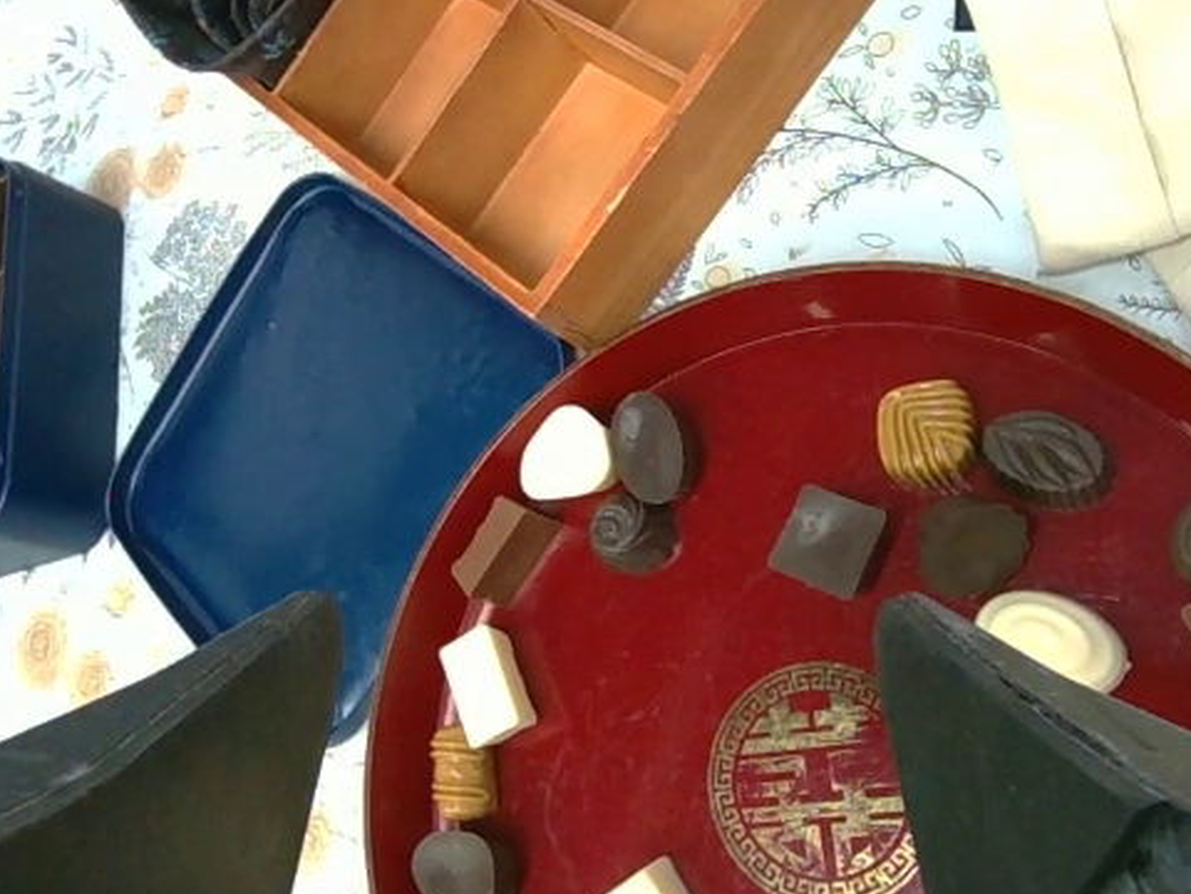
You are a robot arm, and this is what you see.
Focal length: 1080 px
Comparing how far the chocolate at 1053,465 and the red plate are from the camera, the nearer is the chocolate.
